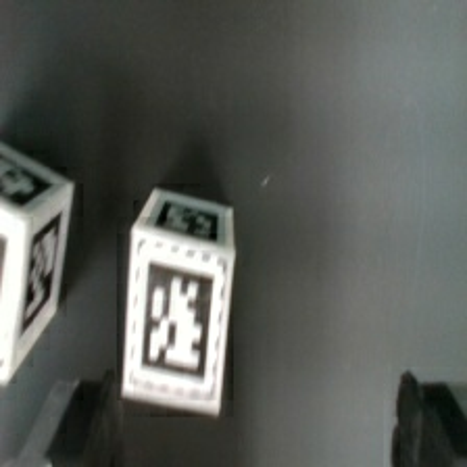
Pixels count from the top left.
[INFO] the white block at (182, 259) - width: 3 centimetres
